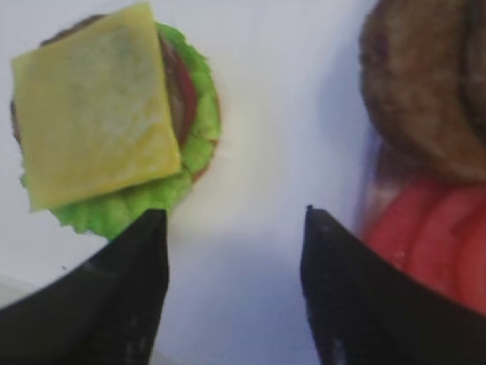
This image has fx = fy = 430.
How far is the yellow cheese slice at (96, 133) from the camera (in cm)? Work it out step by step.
Actual span ≈ 7.9 cm
Edges: (76, 33), (109, 192)
Span in the image = √((109 − 76)² + (192 − 33)²) = 162 px
Distance from the camera = focal length × actual span / span in the image = 430 × 7.9 / 162 = 21.0 cm
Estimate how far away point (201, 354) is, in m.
0.23
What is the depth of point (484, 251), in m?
0.16
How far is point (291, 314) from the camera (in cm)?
21.2
